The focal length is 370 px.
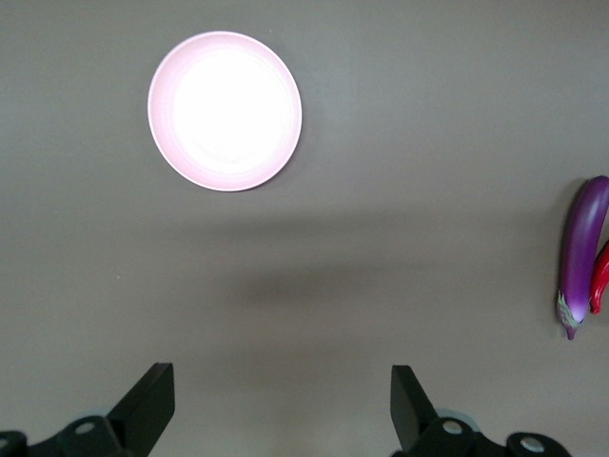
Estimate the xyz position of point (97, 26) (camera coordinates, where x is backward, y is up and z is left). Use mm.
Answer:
(-466, 263, 268)

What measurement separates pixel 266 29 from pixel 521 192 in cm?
41.8

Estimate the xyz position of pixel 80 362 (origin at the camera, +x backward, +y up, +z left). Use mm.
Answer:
(-569, -202, 354)

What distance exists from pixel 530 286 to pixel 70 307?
69.6 cm

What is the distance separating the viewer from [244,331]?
56.3cm

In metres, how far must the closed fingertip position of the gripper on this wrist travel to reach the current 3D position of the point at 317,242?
0.38

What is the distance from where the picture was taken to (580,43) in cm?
48.4

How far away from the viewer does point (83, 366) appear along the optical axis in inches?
22.46

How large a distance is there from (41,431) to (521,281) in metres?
0.80

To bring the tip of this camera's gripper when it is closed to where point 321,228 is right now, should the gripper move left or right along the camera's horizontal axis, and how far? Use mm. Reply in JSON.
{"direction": "right", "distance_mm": 30}

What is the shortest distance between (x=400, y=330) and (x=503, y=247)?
199 millimetres

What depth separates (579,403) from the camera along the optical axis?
0.61 meters

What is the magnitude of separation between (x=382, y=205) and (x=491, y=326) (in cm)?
26.3

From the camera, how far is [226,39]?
0.46 meters

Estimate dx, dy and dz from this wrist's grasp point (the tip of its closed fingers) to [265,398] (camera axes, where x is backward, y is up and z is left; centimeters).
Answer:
(-42.6, -20.4, 5.6)

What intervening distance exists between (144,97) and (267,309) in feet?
1.12

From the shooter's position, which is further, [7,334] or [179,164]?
[7,334]

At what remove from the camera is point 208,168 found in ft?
1.64

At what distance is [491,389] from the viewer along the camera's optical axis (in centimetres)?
59.7

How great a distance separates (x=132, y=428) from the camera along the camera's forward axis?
11.6cm

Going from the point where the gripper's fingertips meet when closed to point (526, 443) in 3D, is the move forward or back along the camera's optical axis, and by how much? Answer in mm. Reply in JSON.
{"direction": "back", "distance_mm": 69}

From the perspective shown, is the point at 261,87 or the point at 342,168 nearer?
the point at 261,87

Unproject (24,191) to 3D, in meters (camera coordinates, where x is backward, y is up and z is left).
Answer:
(-0.509, 0.057, 0.395)

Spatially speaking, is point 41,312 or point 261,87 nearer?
point 261,87

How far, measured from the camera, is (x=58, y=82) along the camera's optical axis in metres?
0.48
